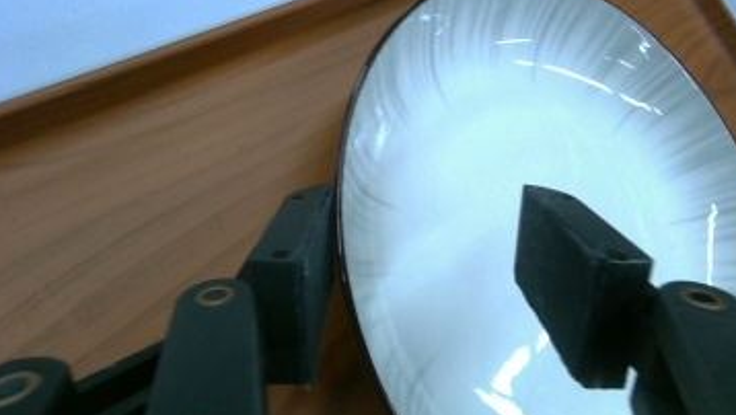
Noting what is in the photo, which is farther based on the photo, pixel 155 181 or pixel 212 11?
pixel 212 11

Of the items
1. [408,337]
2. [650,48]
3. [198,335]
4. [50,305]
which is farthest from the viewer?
[650,48]

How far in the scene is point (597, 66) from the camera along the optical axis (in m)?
0.174

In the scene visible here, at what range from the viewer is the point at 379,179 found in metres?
0.133

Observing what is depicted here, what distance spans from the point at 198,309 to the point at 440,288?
88 mm

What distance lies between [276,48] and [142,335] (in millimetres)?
90

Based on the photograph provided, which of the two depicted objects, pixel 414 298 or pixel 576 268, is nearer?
pixel 576 268

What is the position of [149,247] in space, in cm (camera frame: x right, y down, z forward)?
(-5.4, 1.0, 11.2)

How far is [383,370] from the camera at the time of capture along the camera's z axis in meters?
0.123

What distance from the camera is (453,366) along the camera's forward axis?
0.444 ft

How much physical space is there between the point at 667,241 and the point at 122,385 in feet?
0.639

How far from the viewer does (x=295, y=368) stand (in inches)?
3.03

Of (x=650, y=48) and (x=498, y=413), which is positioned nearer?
(x=498, y=413)

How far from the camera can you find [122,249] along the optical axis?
0.110 metres

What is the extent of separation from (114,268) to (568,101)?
0.545 ft

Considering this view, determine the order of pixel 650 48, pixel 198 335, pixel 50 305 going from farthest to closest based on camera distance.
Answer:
pixel 650 48 > pixel 50 305 > pixel 198 335

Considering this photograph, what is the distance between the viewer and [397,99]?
0.136m

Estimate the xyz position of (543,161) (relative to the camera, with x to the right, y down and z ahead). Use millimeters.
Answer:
(68, -18, 169)

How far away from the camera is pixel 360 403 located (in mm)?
123

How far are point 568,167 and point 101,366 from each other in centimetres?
16.5

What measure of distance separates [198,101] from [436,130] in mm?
74

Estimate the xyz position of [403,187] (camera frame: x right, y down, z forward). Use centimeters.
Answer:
(1.1, -0.6, 13.9)

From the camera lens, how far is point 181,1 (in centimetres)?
13.7
